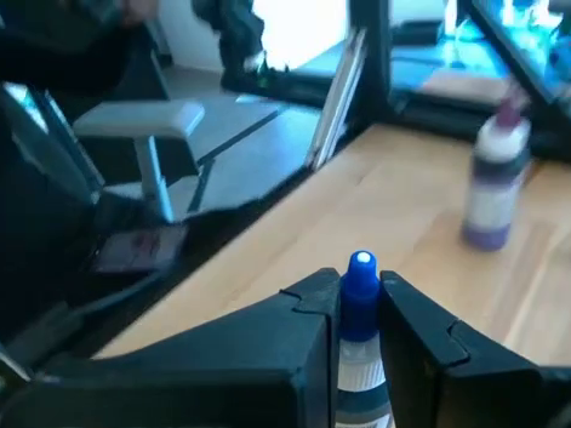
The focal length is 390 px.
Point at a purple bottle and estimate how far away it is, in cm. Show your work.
Pixel: (501, 153)
Endpoints: (471, 168), (522, 181)
Span in the image = √((522 − 471)² + (181 − 168)²) = 53 px
True span ≈ 3.4 cm
Distance from the camera = focal length × true span ÷ span in the image = 390 × 3.4 ÷ 53 = 25.0 cm
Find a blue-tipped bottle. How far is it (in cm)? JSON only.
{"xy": [363, 412], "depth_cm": 11.0}
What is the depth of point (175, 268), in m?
0.33
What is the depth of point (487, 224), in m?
0.29
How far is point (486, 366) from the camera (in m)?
0.06
